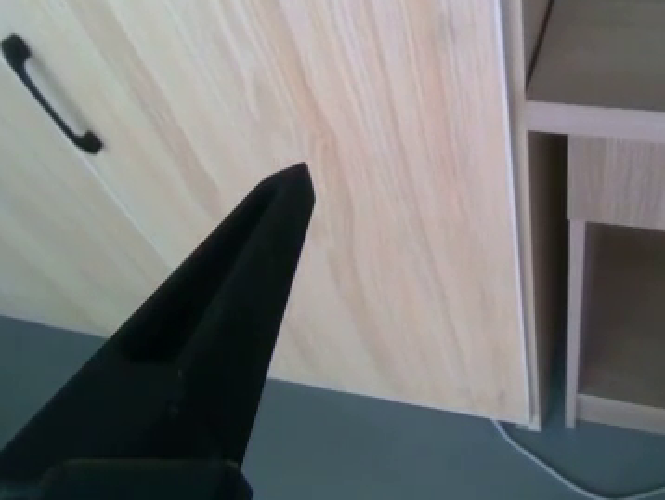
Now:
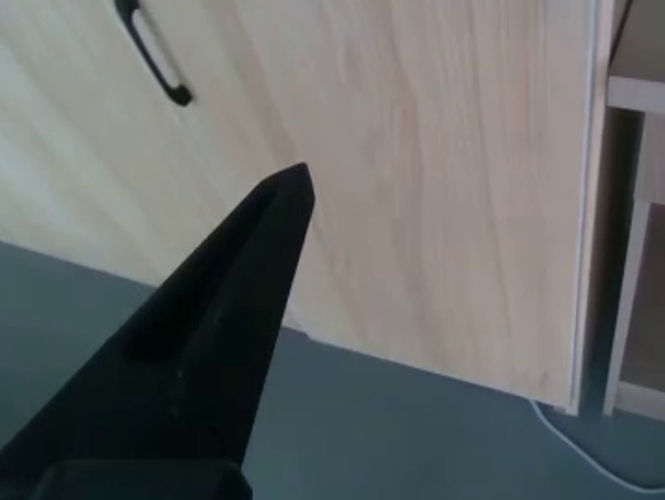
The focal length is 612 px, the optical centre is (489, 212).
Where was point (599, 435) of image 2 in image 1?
[563, 449]
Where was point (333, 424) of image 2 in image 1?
[290, 464]
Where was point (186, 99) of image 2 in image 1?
[96, 146]
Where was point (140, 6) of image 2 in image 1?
[31, 54]
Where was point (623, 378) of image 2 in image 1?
[581, 391]
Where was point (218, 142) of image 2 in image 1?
[137, 187]
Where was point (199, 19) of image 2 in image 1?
[98, 64]
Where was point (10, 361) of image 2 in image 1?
out of view
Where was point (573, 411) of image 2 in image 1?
[535, 427]
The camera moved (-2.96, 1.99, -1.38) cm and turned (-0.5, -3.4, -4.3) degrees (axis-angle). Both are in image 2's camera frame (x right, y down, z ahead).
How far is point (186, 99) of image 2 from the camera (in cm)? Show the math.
Same point in image 1: (96, 146)
Lens distortion: small
With the camera's turn undone = (96, 146) rotated by (0.5, 3.4, 4.3) degrees = (151, 116)
Parallax in x = 151 - 186 = -35 px
Pixels from centre = 151 - 489 = -338 px
Depth = (focal length · move right - pixels from centre · move ahead) / parallax = (612 · (-2.96) - (-338) · (-1.38)) / (-35) = (-1811.52 - 466.44) / (-35) = -2277.96 / (-35) = 65.1 cm
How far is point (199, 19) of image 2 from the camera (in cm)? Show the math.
Same point in image 1: (98, 64)
Lens distortion: small
With the camera's turn undone = (98, 64) rotated by (0.5, 3.4, 4.3) degrees = (158, 37)
Parallax in x = 158 - 199 = -41 px
Pixels from centre = 158 - 489 = -331 px
Depth = (focal length · move right - pixels from centre · move ahead) / parallax = (612 · (-2.96) - (-331) · (-1.38)) / (-41) = (-1811.52 - 456.78) / (-41) = -2268.3 / (-41) = 55.3 cm
